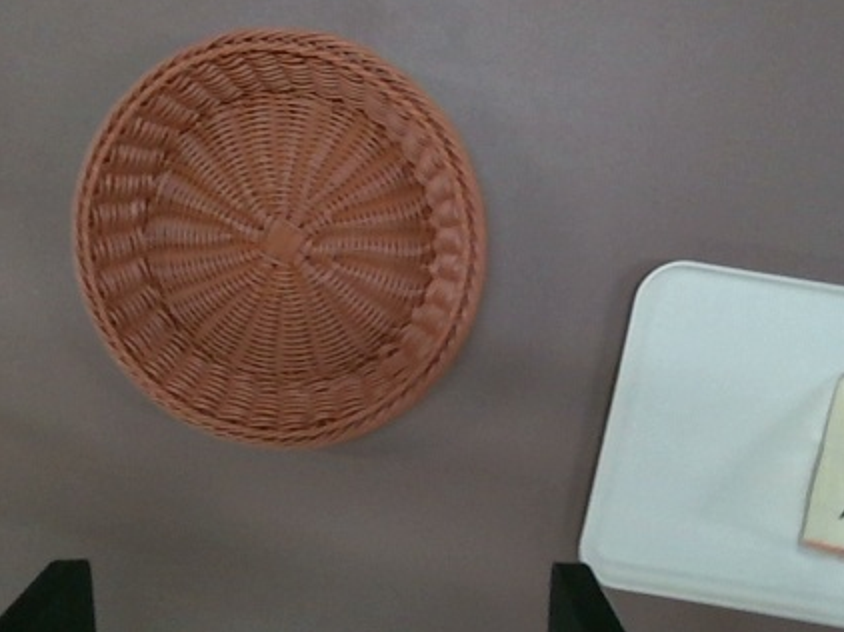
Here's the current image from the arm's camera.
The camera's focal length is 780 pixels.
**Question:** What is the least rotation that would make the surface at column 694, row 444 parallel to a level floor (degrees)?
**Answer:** 1

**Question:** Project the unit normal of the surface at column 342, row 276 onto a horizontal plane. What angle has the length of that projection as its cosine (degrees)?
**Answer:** 88

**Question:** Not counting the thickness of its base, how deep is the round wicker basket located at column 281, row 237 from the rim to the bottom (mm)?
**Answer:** 46

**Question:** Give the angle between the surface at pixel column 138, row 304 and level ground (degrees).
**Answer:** 51

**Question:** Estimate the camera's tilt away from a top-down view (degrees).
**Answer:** 10

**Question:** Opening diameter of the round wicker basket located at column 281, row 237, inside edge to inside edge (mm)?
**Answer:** 266

